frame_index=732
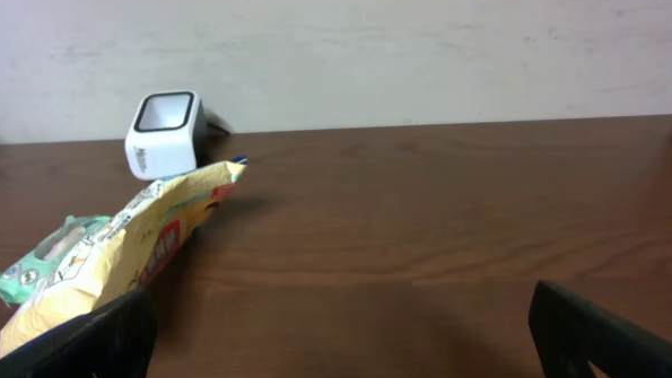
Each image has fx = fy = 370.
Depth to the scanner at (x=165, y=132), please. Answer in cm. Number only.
47.5

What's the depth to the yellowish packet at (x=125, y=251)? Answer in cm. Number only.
25.5

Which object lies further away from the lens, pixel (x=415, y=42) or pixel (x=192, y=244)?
pixel (x=415, y=42)

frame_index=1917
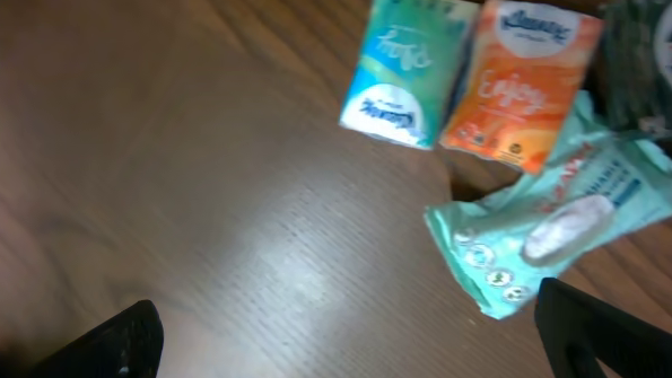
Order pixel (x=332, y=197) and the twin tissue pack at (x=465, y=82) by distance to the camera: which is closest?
twin tissue pack at (x=465, y=82)

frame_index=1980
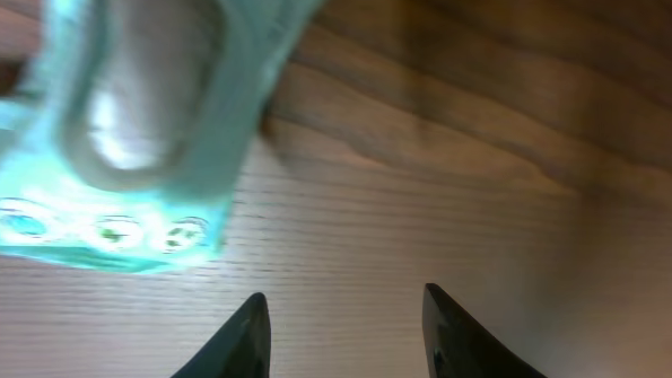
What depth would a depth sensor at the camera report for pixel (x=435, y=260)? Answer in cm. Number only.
16.7

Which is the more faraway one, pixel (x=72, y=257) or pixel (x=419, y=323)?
pixel (x=419, y=323)

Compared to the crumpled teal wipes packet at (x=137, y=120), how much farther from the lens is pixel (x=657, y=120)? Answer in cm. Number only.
8.6

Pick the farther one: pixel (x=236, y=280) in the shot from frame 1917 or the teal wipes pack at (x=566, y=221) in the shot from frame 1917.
pixel (x=236, y=280) in the shot from frame 1917

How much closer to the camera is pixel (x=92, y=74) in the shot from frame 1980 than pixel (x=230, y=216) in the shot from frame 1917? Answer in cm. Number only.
18.7

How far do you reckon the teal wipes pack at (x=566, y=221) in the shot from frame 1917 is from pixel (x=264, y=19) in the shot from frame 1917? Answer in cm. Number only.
20.0

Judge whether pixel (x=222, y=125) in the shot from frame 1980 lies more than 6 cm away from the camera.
yes

